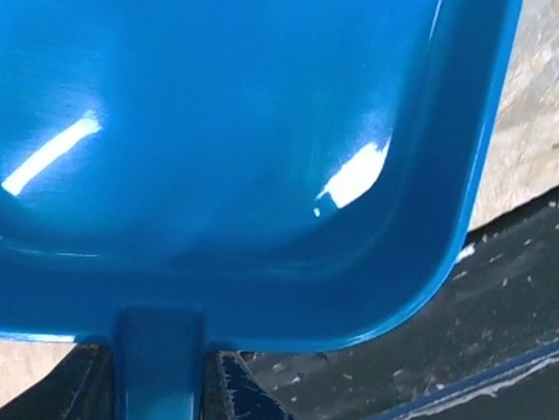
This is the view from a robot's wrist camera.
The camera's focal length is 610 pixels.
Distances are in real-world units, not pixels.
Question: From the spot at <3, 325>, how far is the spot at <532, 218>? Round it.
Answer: 15 centimetres.

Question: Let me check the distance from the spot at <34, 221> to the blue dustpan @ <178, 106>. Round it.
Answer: 4 centimetres.

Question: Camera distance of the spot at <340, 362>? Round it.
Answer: 22 centimetres.

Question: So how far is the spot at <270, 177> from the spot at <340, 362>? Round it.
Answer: 10 centimetres.

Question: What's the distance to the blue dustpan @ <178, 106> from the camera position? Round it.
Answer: 13 centimetres.

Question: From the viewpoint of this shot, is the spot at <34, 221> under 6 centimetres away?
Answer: Nope.

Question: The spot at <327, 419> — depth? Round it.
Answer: 24 centimetres.

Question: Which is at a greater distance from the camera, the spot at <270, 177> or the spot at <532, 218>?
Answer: The spot at <532, 218>.

